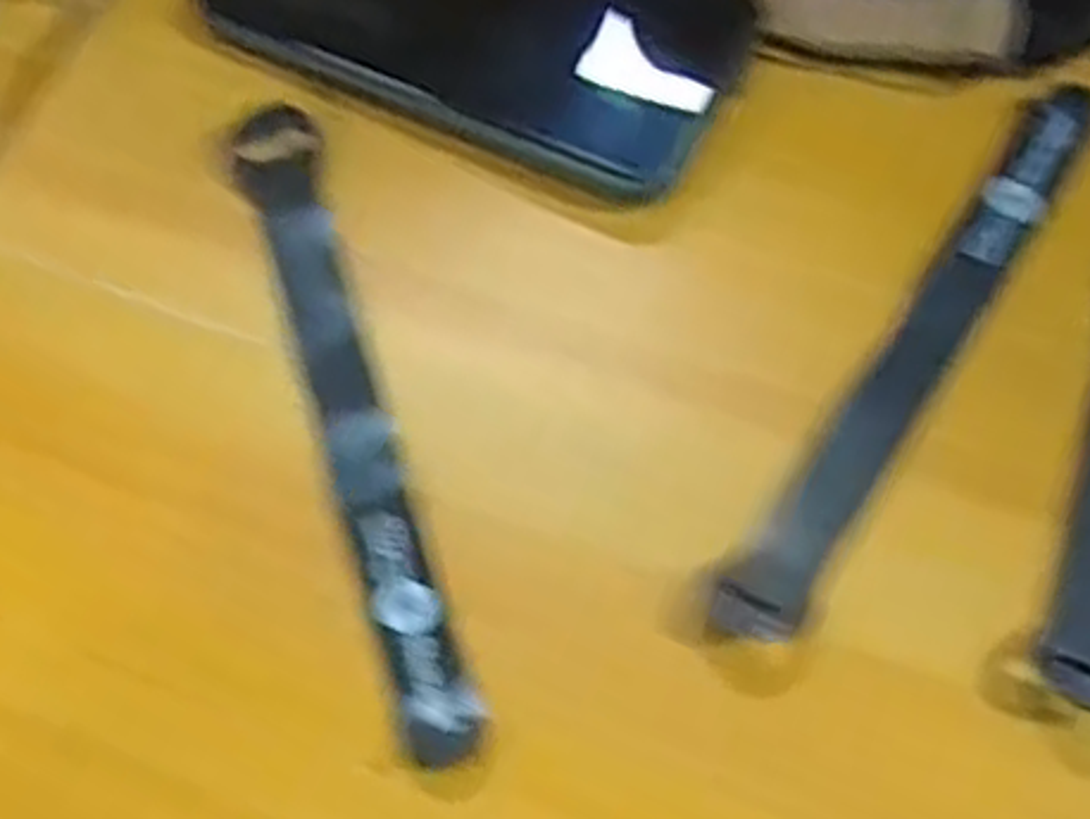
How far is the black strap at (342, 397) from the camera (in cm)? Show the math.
Opposite edges: (262, 108), (450, 766)
Real size ≈ 18.0 cm
Size in pixels = √((450 - 262)² + (766 - 108)²) = 684 px
Focal length ≈ 1400 px
Distance = focal length × real size / size in pixels = 1400 × 18.0 / 684 = 36.8 cm
